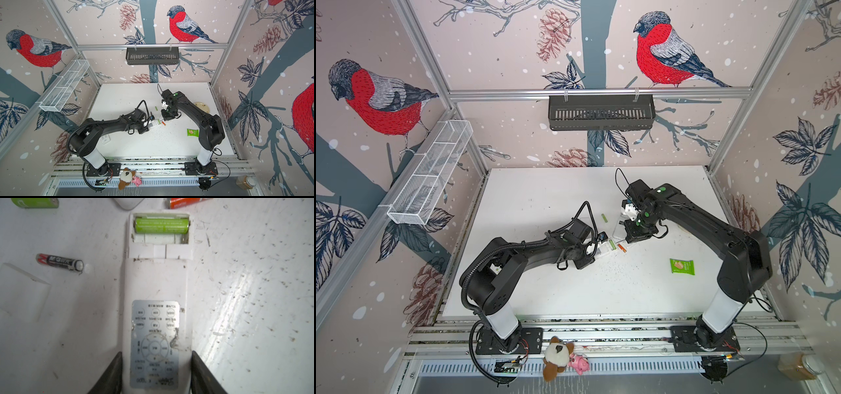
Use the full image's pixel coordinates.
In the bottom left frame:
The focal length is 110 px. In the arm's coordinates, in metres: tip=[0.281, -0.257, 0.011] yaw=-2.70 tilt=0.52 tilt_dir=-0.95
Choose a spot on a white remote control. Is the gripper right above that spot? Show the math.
White remote control: pixel (156, 279)
Spot straight below the gripper: (155, 357)
Offset right in the image ≈ 0.003 m
Offset up in the image ≈ 0.060 m
Image right, in the arm's axes = (cos(yaw), sin(yaw)) = (cos(-2.70), sin(-2.70)) = (-0.904, -0.427)
Image up, in the arm's axes = (-sin(yaw), cos(yaw)) = (0.427, -0.904)
Move = offset right · image right + offset up · image up = 0.003 · (-0.904, -0.427) + 0.060 · (0.427, -0.904) = (0.023, -0.056) m
Goal = tip + move = (0.281, -0.257) + (0.023, -0.056) = (0.304, -0.313) m
Distance to move = √(0.023² + (-0.056)²) = 0.061 m
Lined up (within 0.02 m)? 0.061 ≥ 0.02, so no
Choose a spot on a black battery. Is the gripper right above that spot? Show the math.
Black battery: pixel (59, 262)
Spot straight below the gripper: (155, 357)
Offset right in the image ≈ -0.088 m
Offset up in the image ≈ 0.078 m
Image right, in the arm's axes = (cos(yaw), sin(yaw)) = (cos(-2.70), sin(-2.70)) = (-0.904, -0.427)
Image up, in the arm's axes = (-sin(yaw), cos(yaw)) = (0.427, -0.904)
Move = offset right · image right + offset up · image up = -0.088 · (-0.904, -0.427) + 0.078 · (0.427, -0.904) = (0.113, -0.033) m
Goal = tip + move = (0.281, -0.257) + (0.113, -0.033) = (0.394, -0.290) m
Distance to move = √(0.113² + (-0.033)²) = 0.118 m
Lined up (within 0.02 m)? 0.118 ≥ 0.02, so no
